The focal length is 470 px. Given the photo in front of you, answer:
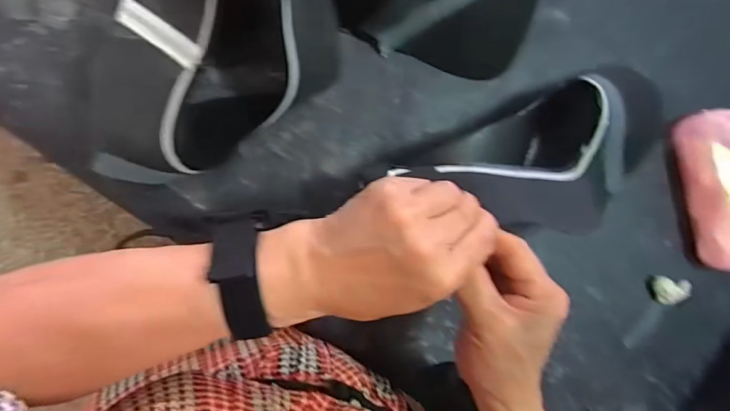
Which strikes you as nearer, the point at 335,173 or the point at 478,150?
the point at 478,150

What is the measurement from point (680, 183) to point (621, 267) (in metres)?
0.088

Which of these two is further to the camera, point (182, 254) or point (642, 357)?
point (642, 357)

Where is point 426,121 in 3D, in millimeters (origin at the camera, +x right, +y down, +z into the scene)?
(53, -72, 405)

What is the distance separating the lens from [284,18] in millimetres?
295

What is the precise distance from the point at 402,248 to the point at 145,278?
0.421 ft

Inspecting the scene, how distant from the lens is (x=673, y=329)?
446 millimetres

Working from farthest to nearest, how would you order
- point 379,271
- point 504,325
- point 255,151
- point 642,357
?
point 642,357
point 255,151
point 504,325
point 379,271

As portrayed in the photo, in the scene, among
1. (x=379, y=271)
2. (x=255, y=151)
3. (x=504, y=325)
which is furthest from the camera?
(x=255, y=151)

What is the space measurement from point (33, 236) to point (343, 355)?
0.917 m

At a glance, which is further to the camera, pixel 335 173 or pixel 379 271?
pixel 335 173

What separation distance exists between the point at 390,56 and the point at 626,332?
32.4 centimetres

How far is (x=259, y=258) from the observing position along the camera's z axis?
0.254 metres

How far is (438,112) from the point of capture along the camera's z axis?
40.5 cm

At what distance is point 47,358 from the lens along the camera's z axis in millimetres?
215

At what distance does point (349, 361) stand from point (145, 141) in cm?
22.4

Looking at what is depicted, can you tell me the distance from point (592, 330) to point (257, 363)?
11.56 inches

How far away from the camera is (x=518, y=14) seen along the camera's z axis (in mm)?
382

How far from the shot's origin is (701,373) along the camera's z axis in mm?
446

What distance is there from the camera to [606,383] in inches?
16.89

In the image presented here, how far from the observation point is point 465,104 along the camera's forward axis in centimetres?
40.3

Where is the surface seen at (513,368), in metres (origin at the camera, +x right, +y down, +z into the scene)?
(0.087, 0.095, 0.277)

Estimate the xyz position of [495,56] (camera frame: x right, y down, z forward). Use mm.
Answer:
(111, -127, 404)
